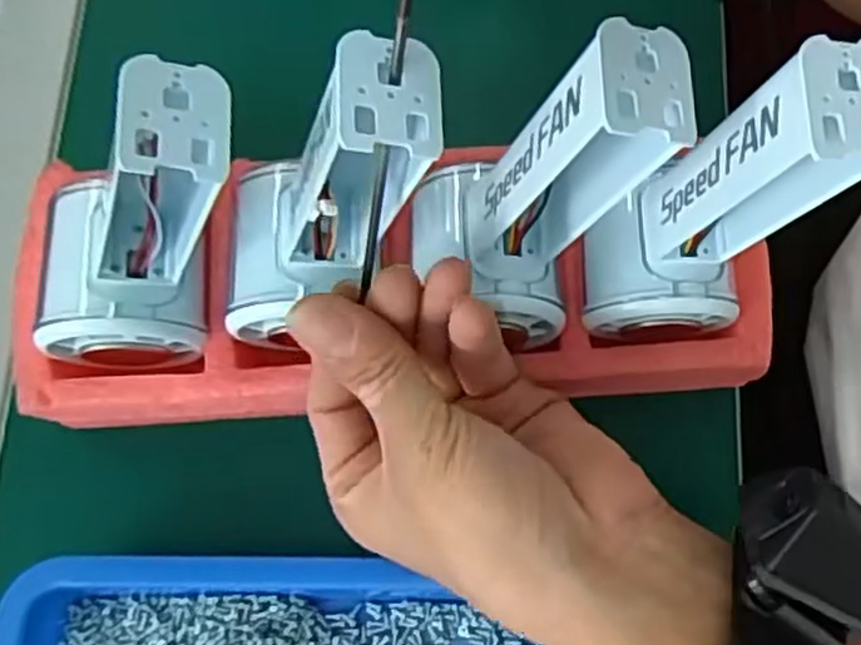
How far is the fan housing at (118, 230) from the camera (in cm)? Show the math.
Endpoints: (157, 55), (114, 366)
Actual size ≈ 9.6 cm
Size in pixels = √((157 - 114)² + (366 - 55)²) = 314 px
Focal length ≈ 840 px
Depth = focal length × actual size / size in pixels = 840 × 9.6 / 314 = 25.7 cm
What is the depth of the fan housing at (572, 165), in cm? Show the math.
Endpoints: (666, 28), (476, 295)
Actual size ≈ 10.2 cm
Size in pixels = √((666 - 476)² + (295 - 28)²) = 328 px
Depth = focal length × actual size / size in pixels = 840 × 10.2 / 328 = 26.1 cm
